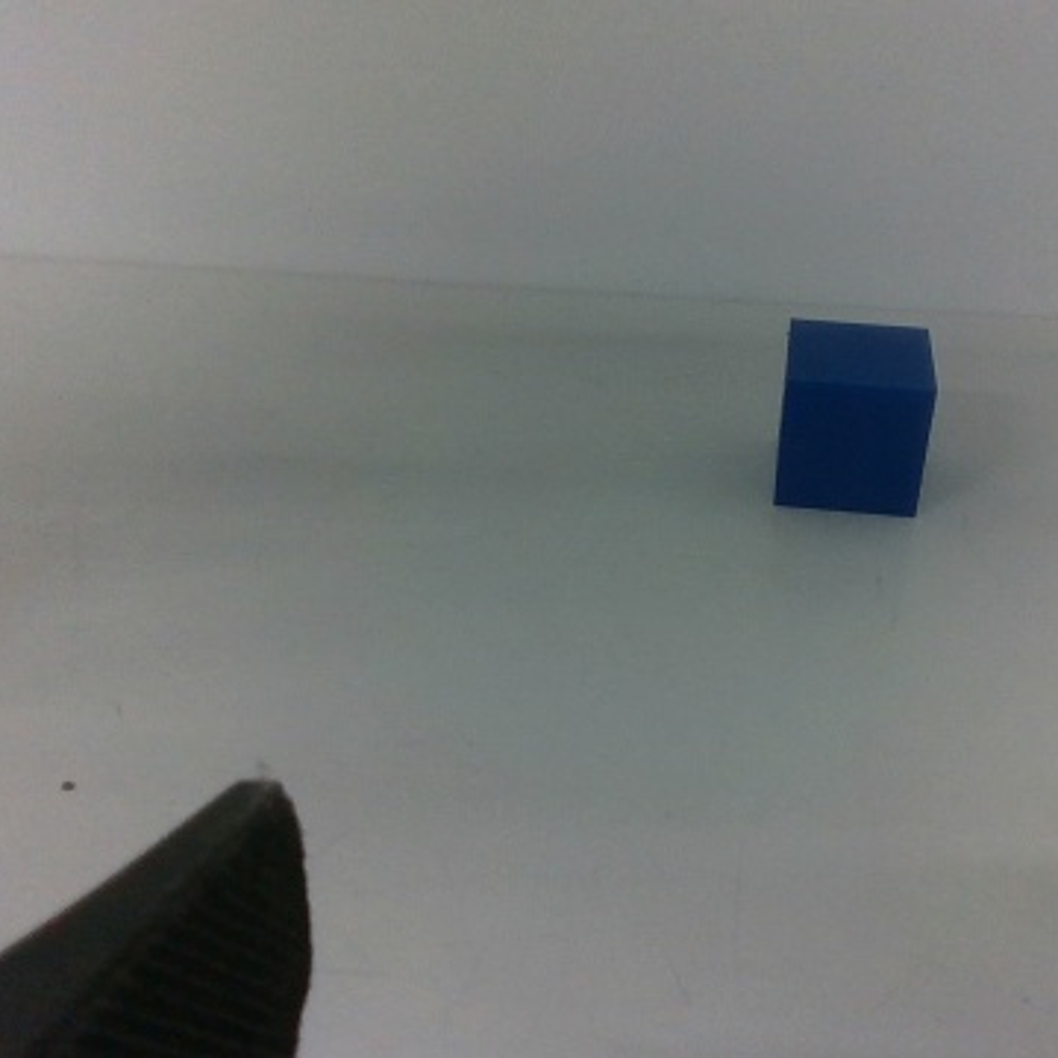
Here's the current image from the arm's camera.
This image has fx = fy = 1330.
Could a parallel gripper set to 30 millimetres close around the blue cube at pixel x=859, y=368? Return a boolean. false
